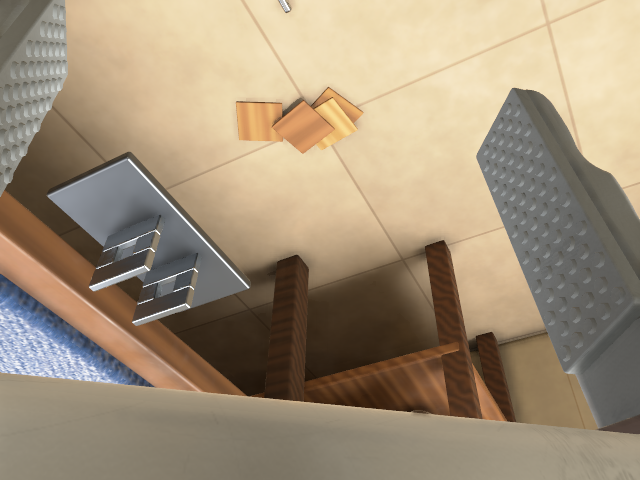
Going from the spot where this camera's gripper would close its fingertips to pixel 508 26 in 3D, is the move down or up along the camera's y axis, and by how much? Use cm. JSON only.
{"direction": "up", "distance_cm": 37.5}

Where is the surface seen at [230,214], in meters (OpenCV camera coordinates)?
(-0.230, -0.065, 1.494)

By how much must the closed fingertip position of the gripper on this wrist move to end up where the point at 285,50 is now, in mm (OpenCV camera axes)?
(-64, -343, 1030)

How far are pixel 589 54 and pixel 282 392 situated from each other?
3.138ft

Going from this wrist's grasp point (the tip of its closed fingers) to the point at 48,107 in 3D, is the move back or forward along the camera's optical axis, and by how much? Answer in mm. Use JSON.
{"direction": "back", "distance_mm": 18}

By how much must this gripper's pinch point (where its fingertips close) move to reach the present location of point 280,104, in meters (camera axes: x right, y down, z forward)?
(-0.079, -0.253, 1.112)

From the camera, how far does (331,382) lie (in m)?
1.414

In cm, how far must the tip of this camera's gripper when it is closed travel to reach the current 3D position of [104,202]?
38.9

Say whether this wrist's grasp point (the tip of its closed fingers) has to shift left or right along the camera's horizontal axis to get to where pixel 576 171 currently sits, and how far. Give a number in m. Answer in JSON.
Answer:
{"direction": "right", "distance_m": 0.059}

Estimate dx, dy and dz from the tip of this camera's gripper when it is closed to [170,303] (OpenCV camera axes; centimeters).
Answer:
(-12.2, 9.3, 35.6)

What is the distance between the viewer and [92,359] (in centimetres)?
68.5

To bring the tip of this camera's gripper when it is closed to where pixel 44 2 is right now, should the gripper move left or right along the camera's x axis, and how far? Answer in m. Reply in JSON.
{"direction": "left", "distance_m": 0.049}

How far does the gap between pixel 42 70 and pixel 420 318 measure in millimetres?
1738

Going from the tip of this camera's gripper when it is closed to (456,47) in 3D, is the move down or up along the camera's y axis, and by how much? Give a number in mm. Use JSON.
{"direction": "up", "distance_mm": 345}

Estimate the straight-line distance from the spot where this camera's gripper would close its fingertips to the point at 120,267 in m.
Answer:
0.368

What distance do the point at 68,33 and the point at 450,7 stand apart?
0.748m

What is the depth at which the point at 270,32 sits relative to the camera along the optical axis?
1144mm

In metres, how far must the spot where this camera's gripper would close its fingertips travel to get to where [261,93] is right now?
1.140

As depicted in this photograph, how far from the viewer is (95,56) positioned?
1187 mm

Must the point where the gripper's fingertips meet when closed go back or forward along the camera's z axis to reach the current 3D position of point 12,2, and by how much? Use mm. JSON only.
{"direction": "back", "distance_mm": 31}
